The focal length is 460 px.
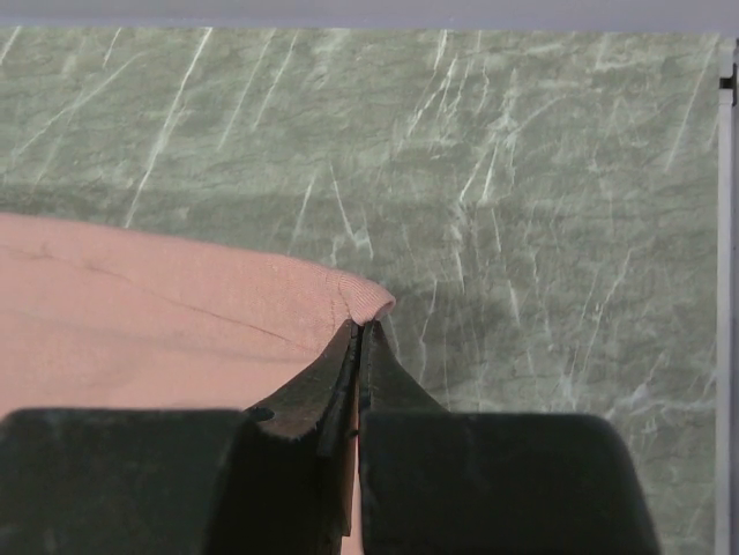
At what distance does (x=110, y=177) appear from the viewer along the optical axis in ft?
1.004

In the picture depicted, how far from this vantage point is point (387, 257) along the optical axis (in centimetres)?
27.6

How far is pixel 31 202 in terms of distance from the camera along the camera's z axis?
1.019 feet

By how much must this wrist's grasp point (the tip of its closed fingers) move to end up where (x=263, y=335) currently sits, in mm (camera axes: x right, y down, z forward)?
(-61, 17, 113)

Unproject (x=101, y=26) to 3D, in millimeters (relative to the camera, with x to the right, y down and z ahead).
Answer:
(-199, -178, 322)

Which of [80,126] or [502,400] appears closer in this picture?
[502,400]

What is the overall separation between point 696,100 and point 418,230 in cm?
18.3

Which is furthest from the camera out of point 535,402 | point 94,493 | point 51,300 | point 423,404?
point 51,300

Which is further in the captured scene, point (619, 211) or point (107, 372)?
point (107, 372)

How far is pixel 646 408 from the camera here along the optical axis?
0.816 feet

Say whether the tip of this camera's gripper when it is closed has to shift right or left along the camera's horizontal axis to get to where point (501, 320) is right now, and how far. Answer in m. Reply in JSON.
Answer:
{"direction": "right", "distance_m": 0.077}

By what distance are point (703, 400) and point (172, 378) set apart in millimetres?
307

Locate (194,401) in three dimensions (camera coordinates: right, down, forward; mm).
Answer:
(-112, 77, 275)

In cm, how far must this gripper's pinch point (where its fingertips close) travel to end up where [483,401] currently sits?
13.9

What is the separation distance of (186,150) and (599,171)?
26.3 centimetres

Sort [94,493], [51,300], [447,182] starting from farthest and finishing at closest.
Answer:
[51,300]
[447,182]
[94,493]

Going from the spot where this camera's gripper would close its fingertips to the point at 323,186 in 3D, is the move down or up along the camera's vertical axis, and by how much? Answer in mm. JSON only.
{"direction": "up", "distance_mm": 74}

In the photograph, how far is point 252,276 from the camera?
263 mm

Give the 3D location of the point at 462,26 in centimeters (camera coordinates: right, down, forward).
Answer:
(5.4, -15.9, 28.8)

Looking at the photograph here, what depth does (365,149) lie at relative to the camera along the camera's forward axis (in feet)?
0.942

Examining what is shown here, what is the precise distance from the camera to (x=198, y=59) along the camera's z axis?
31.0 cm

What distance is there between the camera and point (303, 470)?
0.049 meters

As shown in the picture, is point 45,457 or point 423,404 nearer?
point 45,457

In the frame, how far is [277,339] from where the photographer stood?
0.851 ft

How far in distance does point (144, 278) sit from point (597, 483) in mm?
303

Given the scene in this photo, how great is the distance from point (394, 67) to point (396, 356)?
0.183 meters

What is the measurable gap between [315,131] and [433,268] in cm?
11.7
